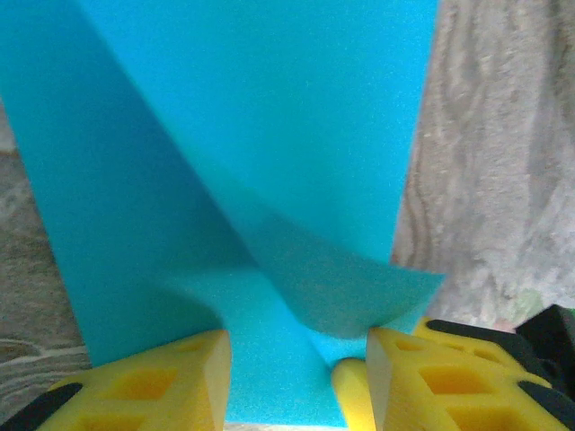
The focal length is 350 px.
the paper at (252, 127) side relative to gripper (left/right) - Left
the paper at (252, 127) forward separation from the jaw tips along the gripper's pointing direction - 0.9 centimeters
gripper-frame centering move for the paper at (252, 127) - 1.0 centimeters left and 5.6 centimeters up
